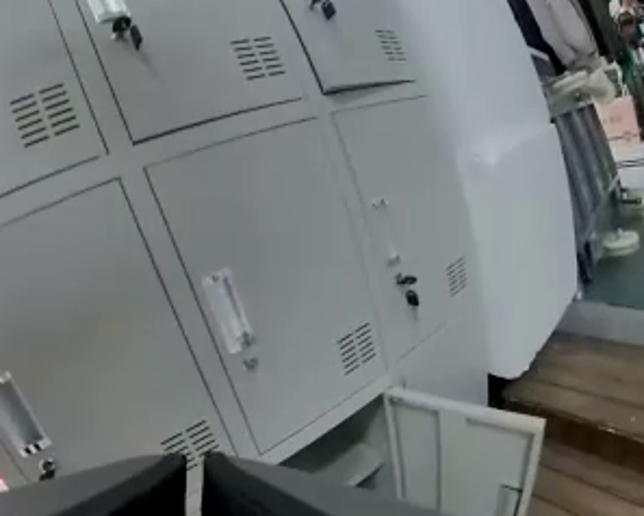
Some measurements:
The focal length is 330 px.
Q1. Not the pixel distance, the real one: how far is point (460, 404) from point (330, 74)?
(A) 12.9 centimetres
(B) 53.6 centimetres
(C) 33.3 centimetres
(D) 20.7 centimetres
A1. (B) 53.6 centimetres

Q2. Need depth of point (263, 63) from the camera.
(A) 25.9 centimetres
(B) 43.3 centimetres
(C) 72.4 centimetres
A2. (B) 43.3 centimetres

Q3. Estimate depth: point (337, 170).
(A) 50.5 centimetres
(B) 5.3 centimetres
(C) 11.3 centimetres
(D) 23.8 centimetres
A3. (A) 50.5 centimetres

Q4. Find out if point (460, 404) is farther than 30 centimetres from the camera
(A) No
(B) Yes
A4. (B) Yes

